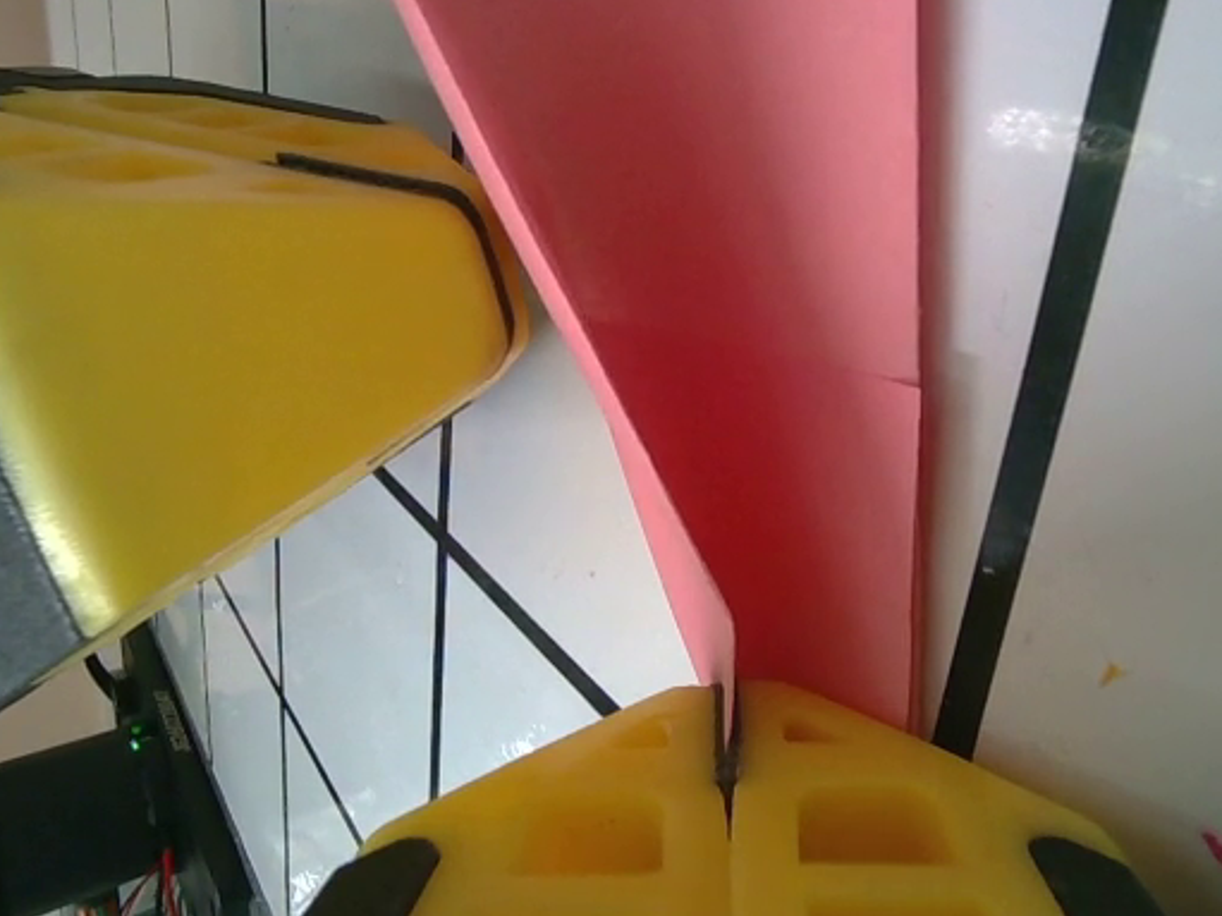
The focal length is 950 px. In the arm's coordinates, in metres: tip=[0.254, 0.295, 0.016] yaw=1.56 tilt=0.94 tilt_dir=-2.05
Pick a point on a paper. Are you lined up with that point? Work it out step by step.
Paper: at (658, 3)
Going straight down, the gripper lands at: (780, 719)
Error right in the picture ≈ 0.002 m
Error up in the picture ≈ 0.068 m
Picture right, in the arm's axes = (cos(yaw), sin(yaw)) = (cos(1.56), sin(1.56)) = (0.011, 1.000)
Picture up, in the arm's axes = (-sin(yaw), cos(yaw)) = (-1.000, 0.011)
Move = error right · picture right + error up · picture up = 0.002 · (0.011, 1.000) + 0.068 · (-1.000, 0.011) = (-0.068, 0.003) m
Goal = tip + move = (0.254, 0.295) + (-0.068, 0.003) = (0.186, 0.298) m
Distance to move = √((-0.068)² + 0.003²) = 0.068 m
Lined up (within 0.02 m)? 0.068 ≥ 0.02, so no
